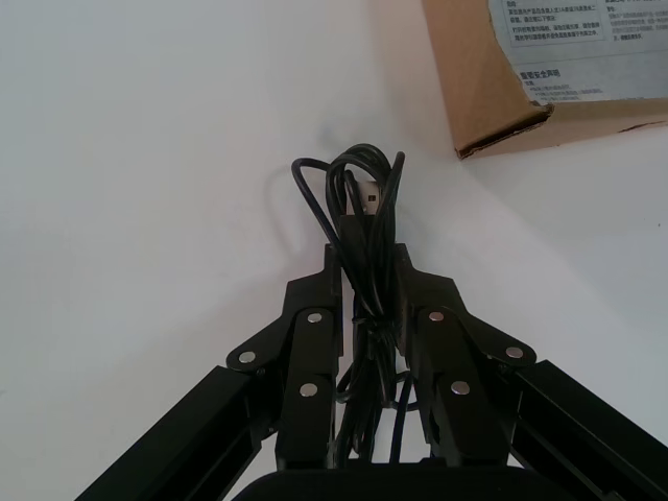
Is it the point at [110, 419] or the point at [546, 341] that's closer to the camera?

point at [110, 419]

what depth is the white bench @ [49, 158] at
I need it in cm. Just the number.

15.1

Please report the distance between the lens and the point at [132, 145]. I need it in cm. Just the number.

15.9

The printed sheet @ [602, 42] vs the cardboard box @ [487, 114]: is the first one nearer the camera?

no

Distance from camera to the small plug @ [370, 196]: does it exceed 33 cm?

no

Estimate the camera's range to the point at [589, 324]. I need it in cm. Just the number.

22.5

